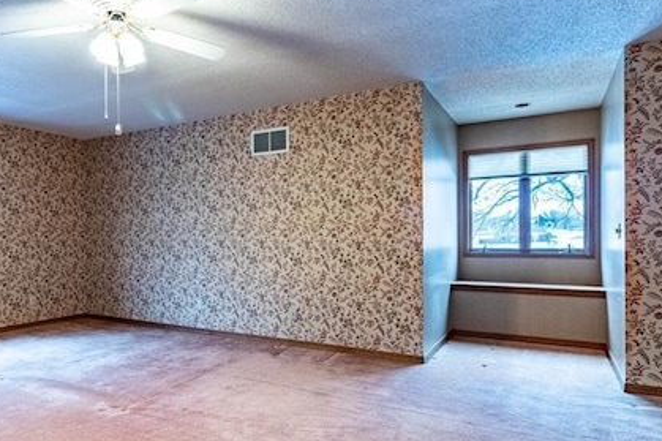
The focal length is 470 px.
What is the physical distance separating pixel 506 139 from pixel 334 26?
3467mm

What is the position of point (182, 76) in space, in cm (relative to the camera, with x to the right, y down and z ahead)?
(-129, -123, 402)

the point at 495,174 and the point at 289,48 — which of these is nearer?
the point at 289,48

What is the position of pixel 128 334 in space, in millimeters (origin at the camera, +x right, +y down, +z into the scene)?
(-2365, 1327, 5182)

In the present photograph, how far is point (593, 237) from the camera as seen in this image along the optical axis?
5.58 meters

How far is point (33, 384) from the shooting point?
3288 mm

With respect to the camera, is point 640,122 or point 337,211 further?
point 337,211

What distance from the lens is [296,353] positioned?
4504 millimetres

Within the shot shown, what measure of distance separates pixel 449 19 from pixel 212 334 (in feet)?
12.9

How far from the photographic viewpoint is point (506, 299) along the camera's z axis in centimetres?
547

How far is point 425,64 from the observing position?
156 inches

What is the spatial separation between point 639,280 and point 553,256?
208 cm

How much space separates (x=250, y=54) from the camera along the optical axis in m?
3.58

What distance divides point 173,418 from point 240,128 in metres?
3.39

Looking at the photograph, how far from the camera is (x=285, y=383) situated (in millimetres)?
3552

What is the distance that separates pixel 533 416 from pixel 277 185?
3138 millimetres

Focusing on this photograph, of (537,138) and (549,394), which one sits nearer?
(549,394)

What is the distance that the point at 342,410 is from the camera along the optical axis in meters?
3.03

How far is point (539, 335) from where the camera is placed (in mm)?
5312

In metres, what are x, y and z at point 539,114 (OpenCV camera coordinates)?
(2.31, -1.18, 5.82)

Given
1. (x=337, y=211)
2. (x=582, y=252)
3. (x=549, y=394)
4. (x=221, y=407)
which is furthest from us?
(x=582, y=252)

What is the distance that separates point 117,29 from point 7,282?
4169mm

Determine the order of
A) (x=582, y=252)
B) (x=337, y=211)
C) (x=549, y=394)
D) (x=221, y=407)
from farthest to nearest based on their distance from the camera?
(x=582, y=252) > (x=337, y=211) > (x=549, y=394) > (x=221, y=407)
